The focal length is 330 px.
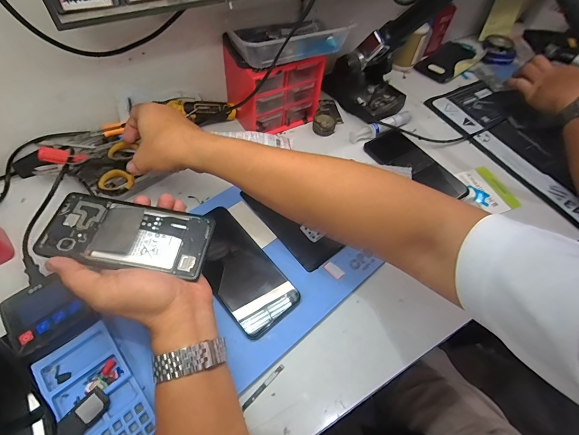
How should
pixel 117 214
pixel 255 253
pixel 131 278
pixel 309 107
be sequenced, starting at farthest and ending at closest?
1. pixel 309 107
2. pixel 255 253
3. pixel 117 214
4. pixel 131 278

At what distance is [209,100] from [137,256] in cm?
33.0

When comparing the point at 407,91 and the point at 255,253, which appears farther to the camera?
the point at 407,91

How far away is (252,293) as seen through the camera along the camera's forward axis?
0.384 m

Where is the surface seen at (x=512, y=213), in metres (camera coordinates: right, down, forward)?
(0.348, -0.007, 0.513)

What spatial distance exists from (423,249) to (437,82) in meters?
0.540

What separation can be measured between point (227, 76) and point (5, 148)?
0.329m

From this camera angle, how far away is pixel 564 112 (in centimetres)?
55.1

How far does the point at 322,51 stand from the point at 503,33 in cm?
62.9

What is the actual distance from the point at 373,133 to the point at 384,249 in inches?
11.79

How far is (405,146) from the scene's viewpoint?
1.843ft

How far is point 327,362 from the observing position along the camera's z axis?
1.205ft

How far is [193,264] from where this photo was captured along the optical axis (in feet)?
1.072

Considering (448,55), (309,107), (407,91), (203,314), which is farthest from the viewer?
(448,55)

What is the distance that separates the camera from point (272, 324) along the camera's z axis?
374 mm

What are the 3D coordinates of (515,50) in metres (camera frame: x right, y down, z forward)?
(0.551, -0.407, 0.785)

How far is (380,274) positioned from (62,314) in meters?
0.353

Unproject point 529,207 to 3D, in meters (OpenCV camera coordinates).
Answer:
(0.380, -0.016, 0.521)

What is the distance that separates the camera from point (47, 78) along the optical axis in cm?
42.8

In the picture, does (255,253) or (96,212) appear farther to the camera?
(255,253)

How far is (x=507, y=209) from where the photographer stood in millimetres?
515

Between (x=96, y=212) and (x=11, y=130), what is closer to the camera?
(x=96, y=212)

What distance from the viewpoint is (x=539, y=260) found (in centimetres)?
23.6
